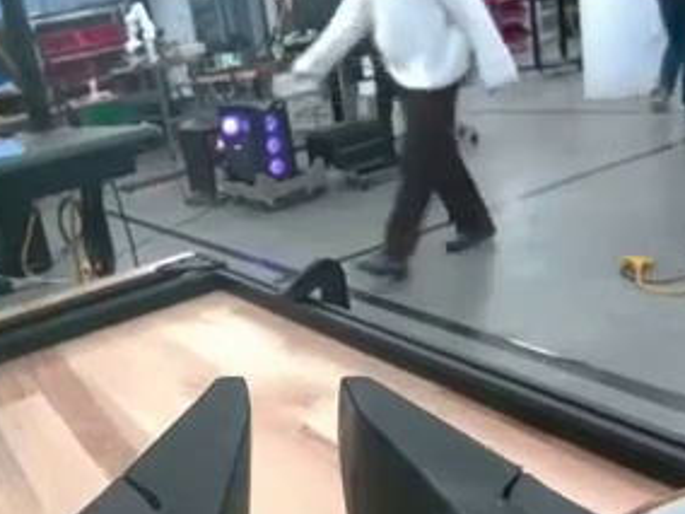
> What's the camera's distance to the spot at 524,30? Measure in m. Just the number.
6.590
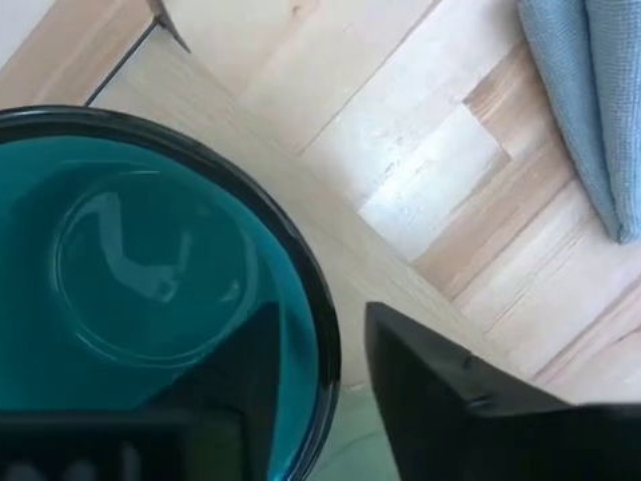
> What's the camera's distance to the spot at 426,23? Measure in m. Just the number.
0.225
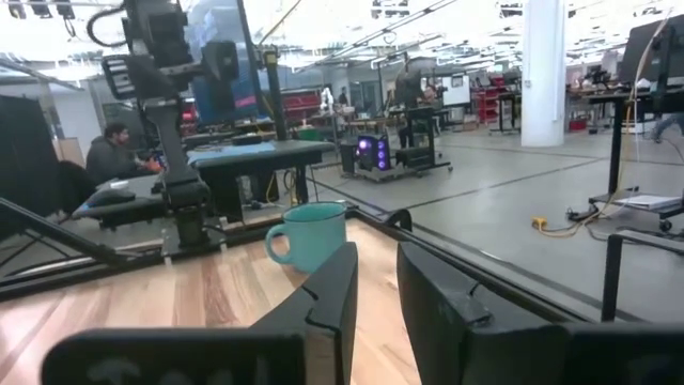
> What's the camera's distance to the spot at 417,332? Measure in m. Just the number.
0.094
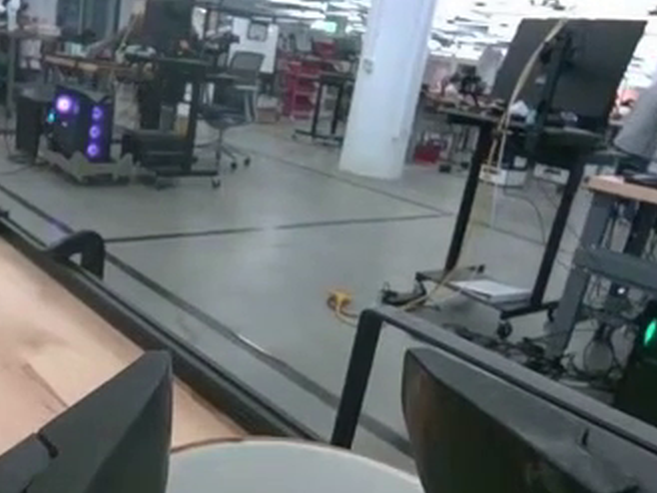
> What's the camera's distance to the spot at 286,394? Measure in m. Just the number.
2.315
